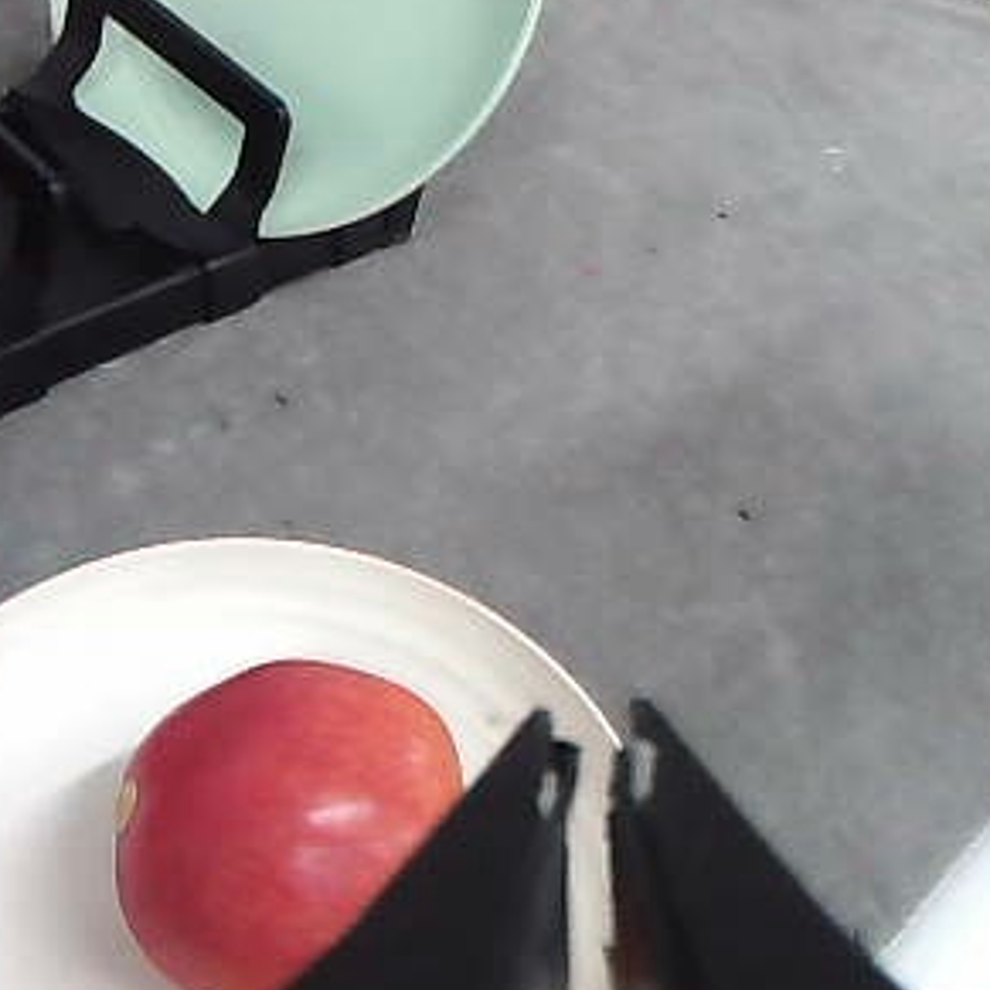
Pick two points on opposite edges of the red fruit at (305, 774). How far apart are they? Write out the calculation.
Actual span ~ 7.8 cm
Edge pixels: (140, 940), (395, 685)
Span in the image = sqrt((395 - 140)**2 + (940 - 685)**2) = 361 px
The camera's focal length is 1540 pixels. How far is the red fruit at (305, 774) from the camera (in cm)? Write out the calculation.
Distance from the camera = focal length * actual span / span in the image = 1540 * 7.8 / 361 = 33.3 cm
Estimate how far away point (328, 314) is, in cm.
56.3
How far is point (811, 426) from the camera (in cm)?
59.9
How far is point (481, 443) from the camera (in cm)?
53.7
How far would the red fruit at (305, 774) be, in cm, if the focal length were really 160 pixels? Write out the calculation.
Distance from the camera = focal length * actual span / span in the image = 160 * 7.8 / 361 = 3.5 cm
